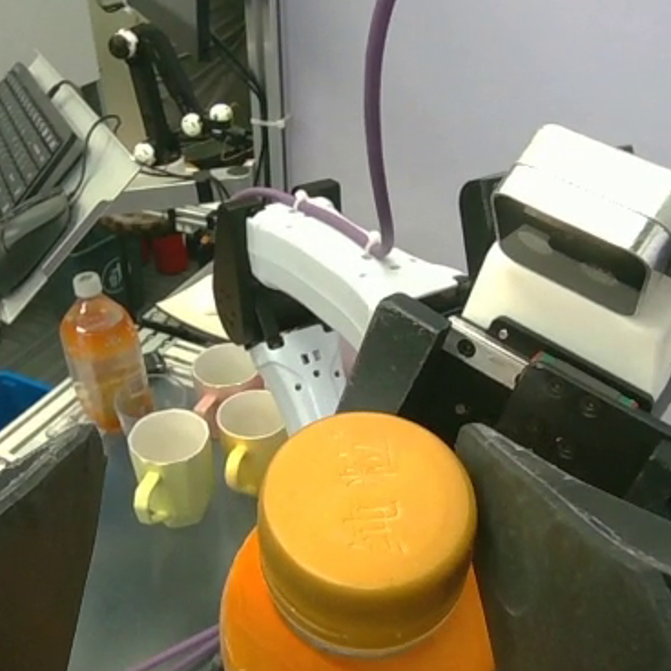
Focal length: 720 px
Please estimate how far the small white round cap located at (84, 283) lies from the orange bottle located at (97, 332). I need it in cm.
Answer: ~5.9cm
Quick check: the smooth orange cap located at (369, 502) wider than 5cm? Answer yes or no.
Answer: no
Depth estimate for the orange bottle located at (97, 332), please. I need it in cm.
Answer: ~83.5cm
